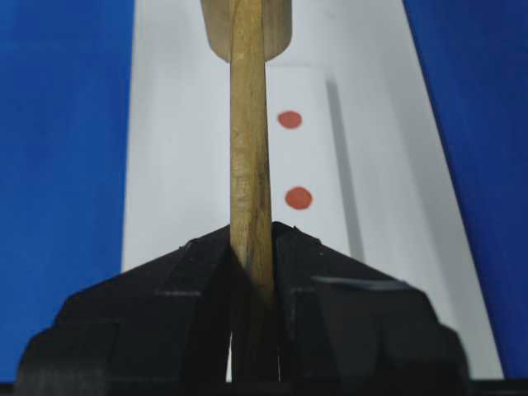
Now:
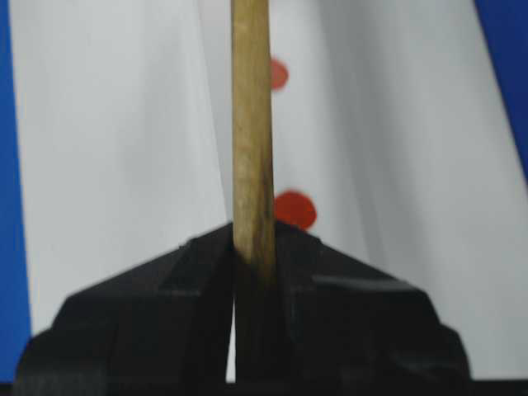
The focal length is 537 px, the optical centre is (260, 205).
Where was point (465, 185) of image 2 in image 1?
[452, 297]
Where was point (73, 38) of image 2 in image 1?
[181, 171]
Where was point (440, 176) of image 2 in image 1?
[433, 288]
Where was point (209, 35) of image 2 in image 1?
[274, 176]
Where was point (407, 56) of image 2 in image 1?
[413, 201]
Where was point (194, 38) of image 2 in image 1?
hidden
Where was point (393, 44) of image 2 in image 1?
[403, 192]
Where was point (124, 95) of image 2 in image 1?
[212, 211]
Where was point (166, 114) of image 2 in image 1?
hidden
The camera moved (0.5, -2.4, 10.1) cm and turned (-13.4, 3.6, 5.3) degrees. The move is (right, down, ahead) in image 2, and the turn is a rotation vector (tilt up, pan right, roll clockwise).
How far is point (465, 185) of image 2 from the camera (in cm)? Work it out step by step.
Same point in image 1: (452, 297)
Lens distortion: small
Without the rotation = (452, 297) rotated by (13.4, -3.6, -5.3) degrees = (415, 154)
Disparity in x = 415 - 465 = -50 px
Pixels from centre = 415 - 260 = 155 px
Depth = (focal length * move right - pixels from centre * move ahead) / disparity = (537 * 0.5 - 155 * 10.1) / (-50) = (268.5 - 1565.5) / (-50) = -1297 / (-50) = 25.9 cm
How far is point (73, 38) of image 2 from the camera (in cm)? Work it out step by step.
Same point in image 1: (181, 171)
Lens distortion: small
Without the rotation = (181, 171) rotated by (13.4, -3.6, -5.3) degrees = (133, 49)
Disparity in x = 133 - 73 = 60 px
Pixels from centre = 133 - 260 = -127 px
Depth = (focal length * move right - pixels from centre * move ahead) / disparity = (537 * 0.5 - (-127) * 10.1) / 60 = (268.5 - (-1282.7)) / 60 = 1551.2 / 60 = 25.9 cm
